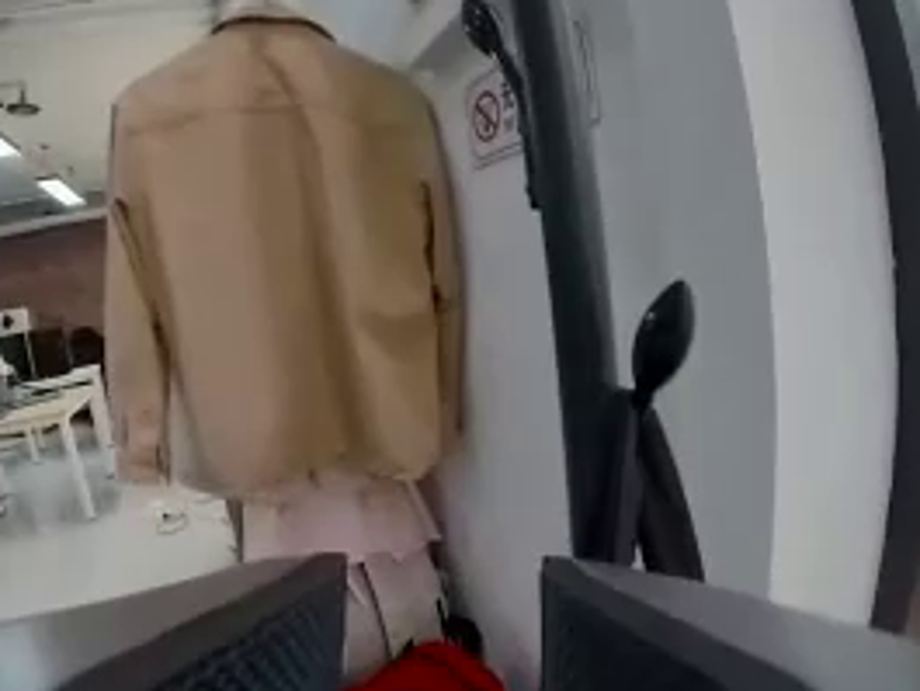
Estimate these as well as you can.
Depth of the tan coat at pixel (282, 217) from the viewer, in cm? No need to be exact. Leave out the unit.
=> 77
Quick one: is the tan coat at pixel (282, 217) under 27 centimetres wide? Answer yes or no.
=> No
